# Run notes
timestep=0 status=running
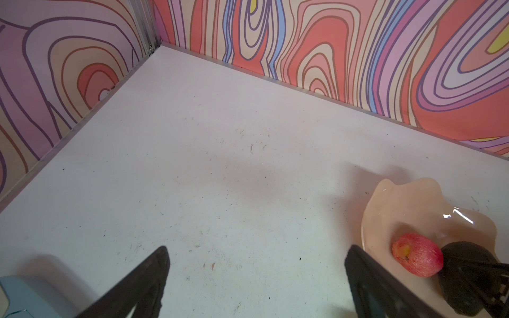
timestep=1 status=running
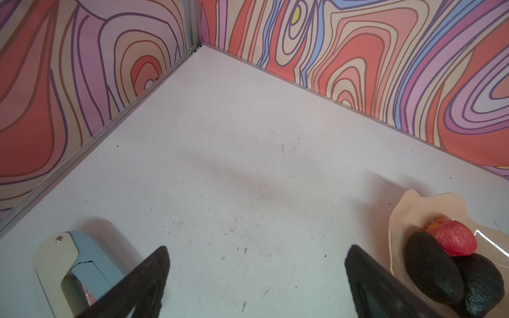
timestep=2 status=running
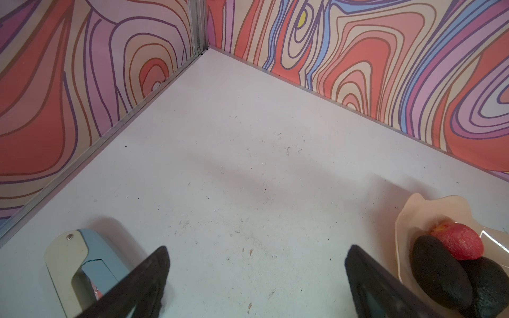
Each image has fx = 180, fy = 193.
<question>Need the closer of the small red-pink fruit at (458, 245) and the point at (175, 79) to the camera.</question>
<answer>small red-pink fruit at (458, 245)</answer>
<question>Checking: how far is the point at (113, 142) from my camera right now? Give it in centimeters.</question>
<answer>32.3</answer>
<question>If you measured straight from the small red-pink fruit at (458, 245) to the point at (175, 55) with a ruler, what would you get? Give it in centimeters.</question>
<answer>69.9</answer>
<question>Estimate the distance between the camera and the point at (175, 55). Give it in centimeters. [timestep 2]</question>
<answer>48.7</answer>
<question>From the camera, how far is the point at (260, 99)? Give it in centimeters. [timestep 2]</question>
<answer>44.9</answer>
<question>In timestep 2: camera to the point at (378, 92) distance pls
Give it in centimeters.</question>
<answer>46.9</answer>
